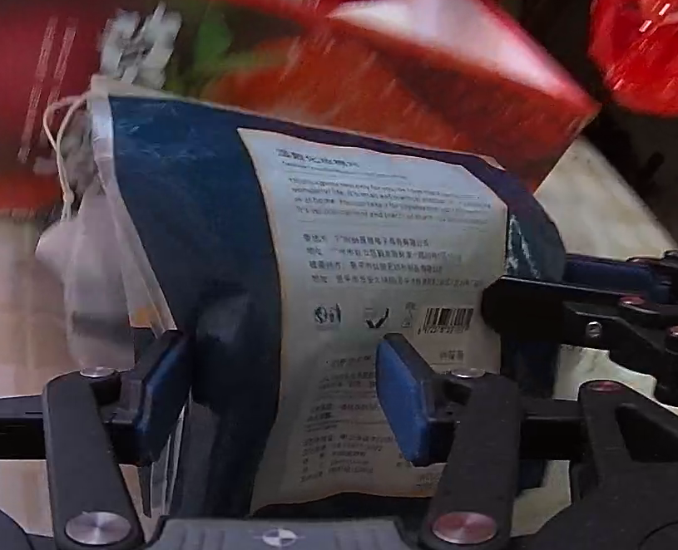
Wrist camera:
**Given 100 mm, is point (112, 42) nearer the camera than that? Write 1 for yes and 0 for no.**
0

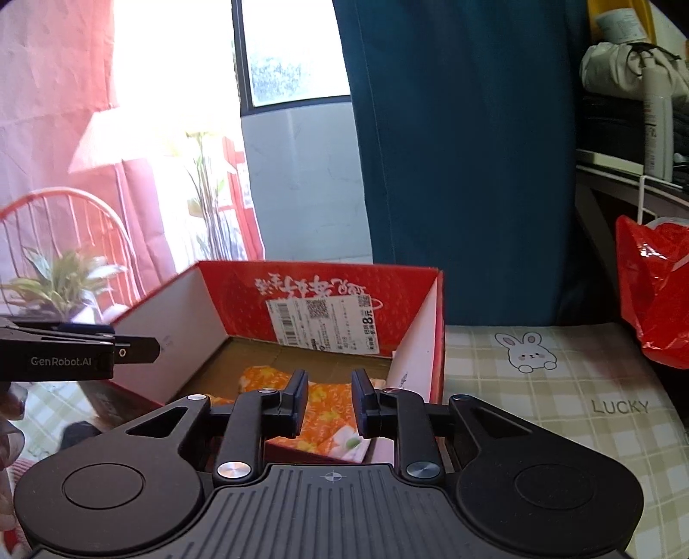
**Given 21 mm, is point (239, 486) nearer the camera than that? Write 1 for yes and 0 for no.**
0

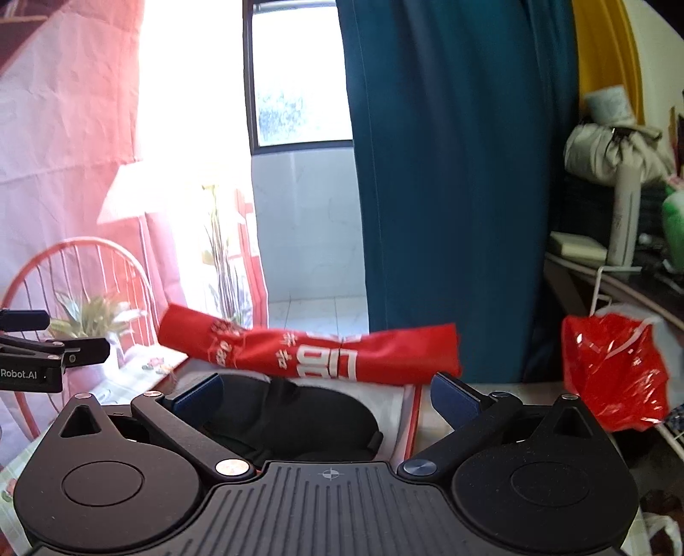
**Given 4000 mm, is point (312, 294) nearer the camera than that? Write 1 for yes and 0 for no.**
1

